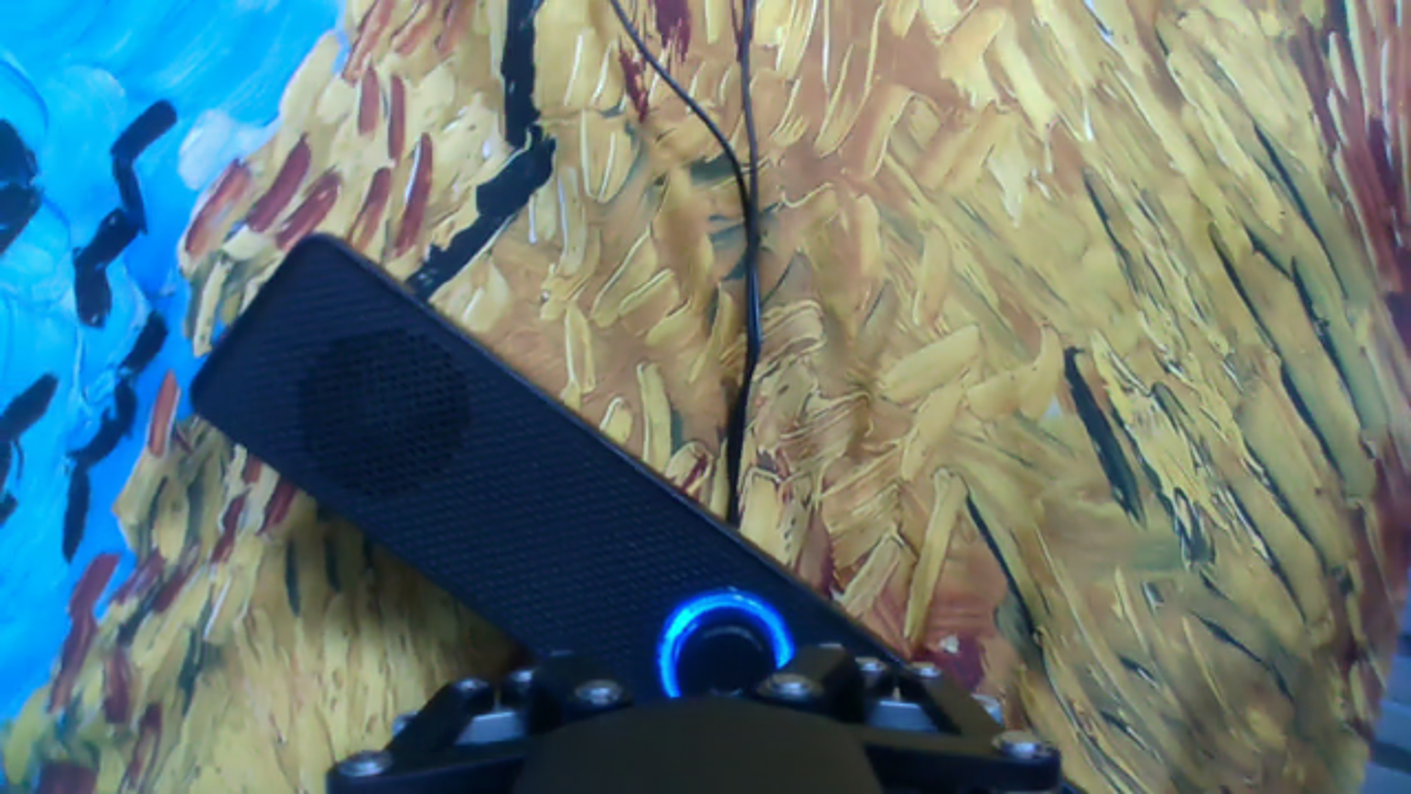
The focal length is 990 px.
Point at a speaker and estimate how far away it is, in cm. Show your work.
Pixel: (360, 395)
Endpoints: (475, 610), (602, 438)
Apparent size = sqrt((602 - 475)^2 + (610 - 438)^2) = 214 px
Real size: about 5.7 cm
Depth = focal length * real size / apparent size = 990 * 5.7 / 214 = 26.4 cm
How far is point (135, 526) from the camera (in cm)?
30.3
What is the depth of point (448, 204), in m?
0.319
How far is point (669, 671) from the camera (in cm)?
26.9
